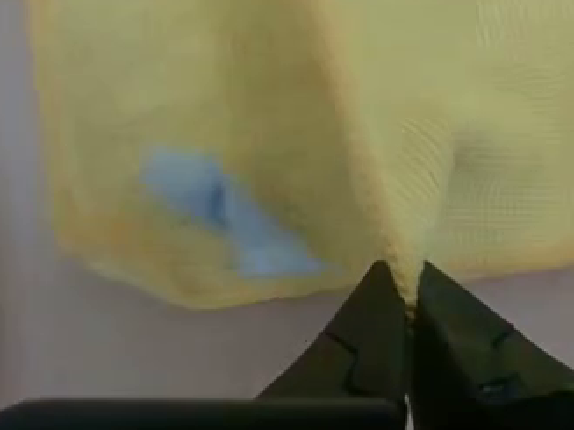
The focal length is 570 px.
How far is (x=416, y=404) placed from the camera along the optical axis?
3.36 inches

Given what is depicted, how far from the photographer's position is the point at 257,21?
13.0cm

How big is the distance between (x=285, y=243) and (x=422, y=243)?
32mm

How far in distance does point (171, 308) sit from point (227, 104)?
46mm

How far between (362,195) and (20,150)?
74 millimetres

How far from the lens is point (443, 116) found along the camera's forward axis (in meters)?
0.132

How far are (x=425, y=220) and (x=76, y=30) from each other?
0.088m

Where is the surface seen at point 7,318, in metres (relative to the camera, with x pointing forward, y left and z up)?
(0.125, 0.057, -0.021)

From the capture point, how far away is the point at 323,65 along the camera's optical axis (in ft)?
0.428

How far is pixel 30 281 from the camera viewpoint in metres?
0.125

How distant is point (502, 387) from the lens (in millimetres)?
60

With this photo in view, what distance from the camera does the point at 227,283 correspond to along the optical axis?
0.128 meters

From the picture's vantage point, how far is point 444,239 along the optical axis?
5.17 inches

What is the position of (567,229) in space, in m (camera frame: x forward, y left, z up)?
(0.134, -0.069, -0.004)

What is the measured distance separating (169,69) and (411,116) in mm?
56

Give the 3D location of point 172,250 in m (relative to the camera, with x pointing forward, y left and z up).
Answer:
(0.127, 0.024, -0.007)

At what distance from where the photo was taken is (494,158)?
13.3 centimetres
